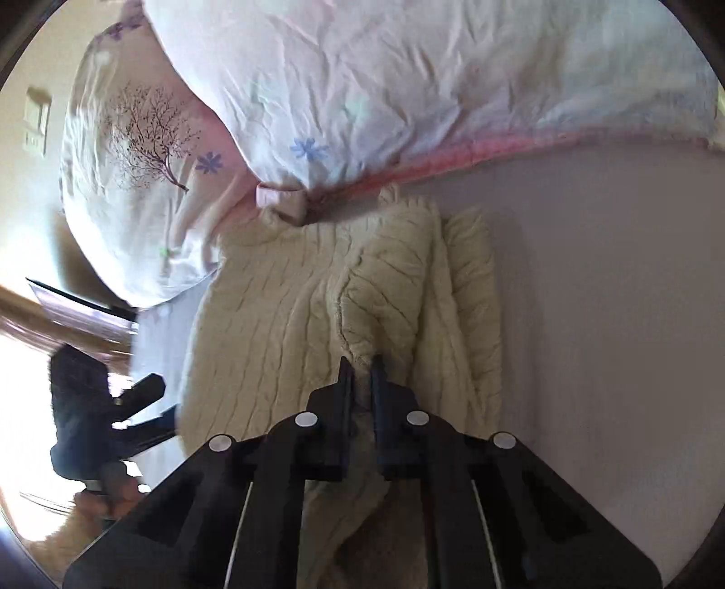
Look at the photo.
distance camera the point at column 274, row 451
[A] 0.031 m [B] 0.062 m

[B]

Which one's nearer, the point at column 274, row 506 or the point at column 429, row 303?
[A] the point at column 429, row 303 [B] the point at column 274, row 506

[B]

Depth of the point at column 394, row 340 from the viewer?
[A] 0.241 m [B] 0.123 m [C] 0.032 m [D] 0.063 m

[B]

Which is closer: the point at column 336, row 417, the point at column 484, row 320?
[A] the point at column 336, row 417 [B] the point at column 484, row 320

[A]

